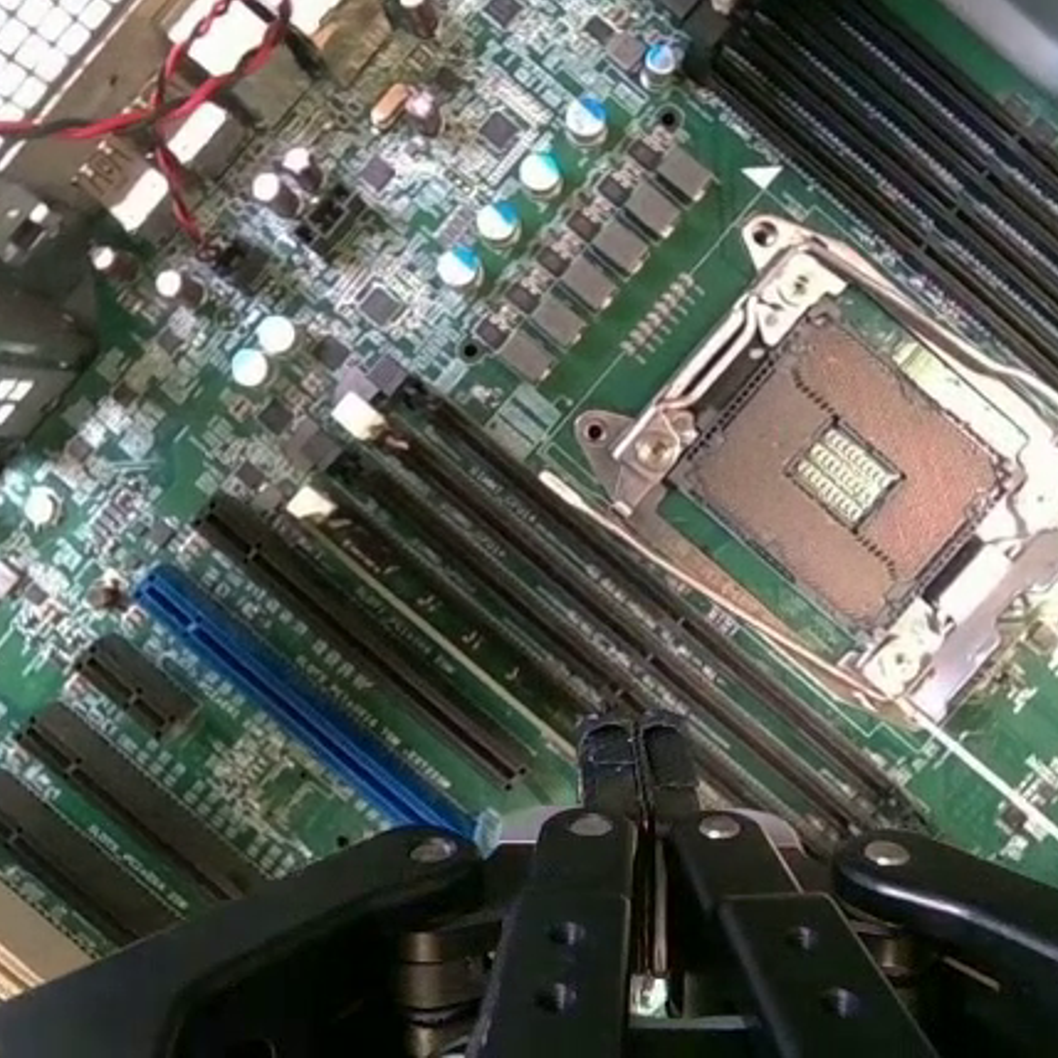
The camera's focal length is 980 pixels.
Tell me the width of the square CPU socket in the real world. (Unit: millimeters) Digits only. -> 58
